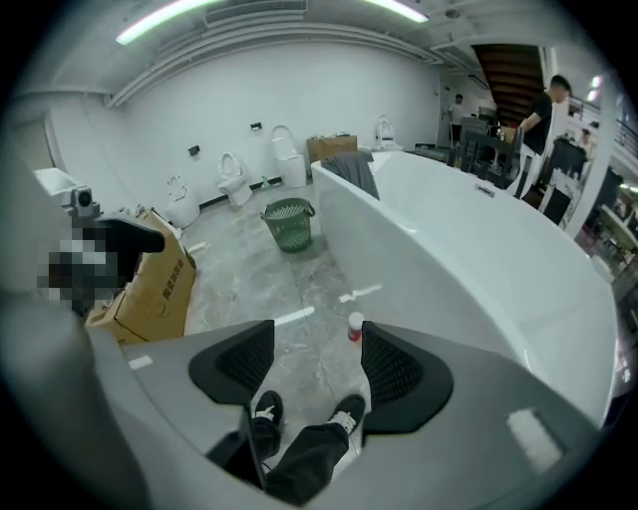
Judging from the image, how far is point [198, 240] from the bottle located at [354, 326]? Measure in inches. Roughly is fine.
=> 77in
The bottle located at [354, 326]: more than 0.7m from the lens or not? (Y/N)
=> N
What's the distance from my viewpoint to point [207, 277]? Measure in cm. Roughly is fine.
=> 105cm
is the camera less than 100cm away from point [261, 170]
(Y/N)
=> N
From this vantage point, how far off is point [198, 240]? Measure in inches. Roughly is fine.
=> 61in
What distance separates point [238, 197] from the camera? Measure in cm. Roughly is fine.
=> 202cm
